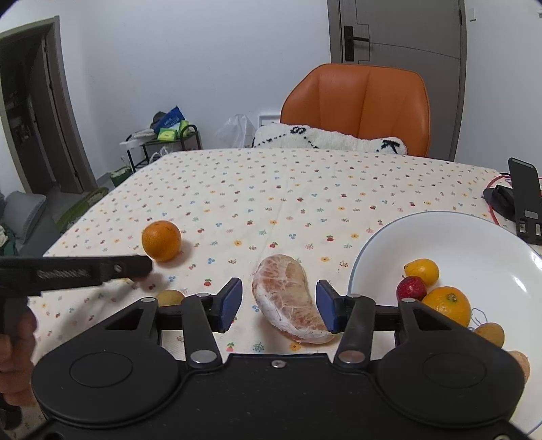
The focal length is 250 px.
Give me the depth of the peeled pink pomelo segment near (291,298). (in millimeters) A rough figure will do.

176 mm.

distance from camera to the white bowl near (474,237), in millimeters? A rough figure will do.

186 mm.

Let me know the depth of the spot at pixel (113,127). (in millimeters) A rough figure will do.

1959 mm.

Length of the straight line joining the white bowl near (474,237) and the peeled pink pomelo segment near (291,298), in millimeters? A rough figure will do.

179 mm.

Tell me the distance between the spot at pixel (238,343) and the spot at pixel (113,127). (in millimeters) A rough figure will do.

2601 mm.

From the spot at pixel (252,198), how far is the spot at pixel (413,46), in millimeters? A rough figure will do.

1544 mm.

